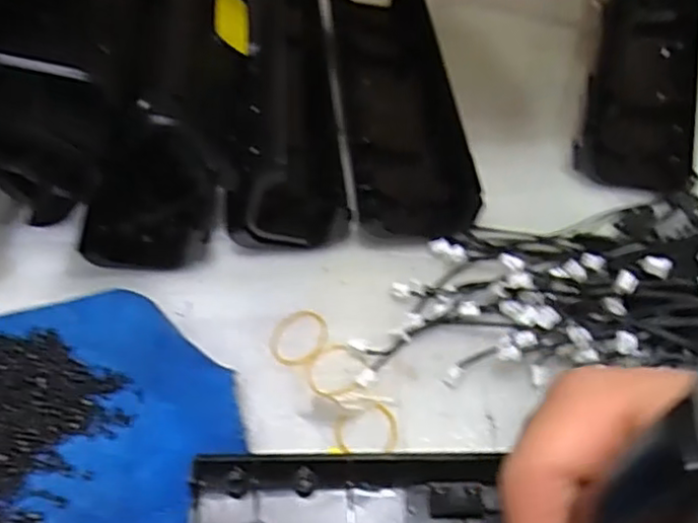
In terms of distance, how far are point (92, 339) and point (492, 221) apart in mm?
226

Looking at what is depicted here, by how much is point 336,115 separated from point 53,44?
0.604 feet

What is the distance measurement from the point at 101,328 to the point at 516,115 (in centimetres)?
29.6

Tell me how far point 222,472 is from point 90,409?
7.9cm

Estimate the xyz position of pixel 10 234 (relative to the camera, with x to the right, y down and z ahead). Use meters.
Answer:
(-0.199, -0.016, 0.412)

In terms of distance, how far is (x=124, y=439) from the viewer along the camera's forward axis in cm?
32.5

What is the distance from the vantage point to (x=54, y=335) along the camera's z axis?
0.356 meters

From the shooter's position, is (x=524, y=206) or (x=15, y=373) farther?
(x=524, y=206)

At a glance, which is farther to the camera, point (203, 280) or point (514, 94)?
point (514, 94)

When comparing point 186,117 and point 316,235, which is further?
point 316,235

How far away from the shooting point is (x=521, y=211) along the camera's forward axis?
0.402m

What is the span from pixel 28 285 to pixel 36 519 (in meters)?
0.142

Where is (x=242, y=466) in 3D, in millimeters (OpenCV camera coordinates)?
(-46, 90, 302)

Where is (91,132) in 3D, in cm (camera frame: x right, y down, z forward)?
(-11.4, -5.7, 31.0)

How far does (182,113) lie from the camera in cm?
34.6

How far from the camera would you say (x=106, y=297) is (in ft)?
1.205

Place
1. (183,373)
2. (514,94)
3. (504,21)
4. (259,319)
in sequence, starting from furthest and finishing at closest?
(504,21), (514,94), (259,319), (183,373)

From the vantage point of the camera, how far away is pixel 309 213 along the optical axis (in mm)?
398

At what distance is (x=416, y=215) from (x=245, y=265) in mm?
104

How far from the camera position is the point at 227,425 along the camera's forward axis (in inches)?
12.62

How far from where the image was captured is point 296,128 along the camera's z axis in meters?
0.442

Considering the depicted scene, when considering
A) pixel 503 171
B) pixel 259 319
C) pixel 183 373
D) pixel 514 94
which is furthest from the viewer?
pixel 514 94

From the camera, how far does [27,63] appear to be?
304 millimetres
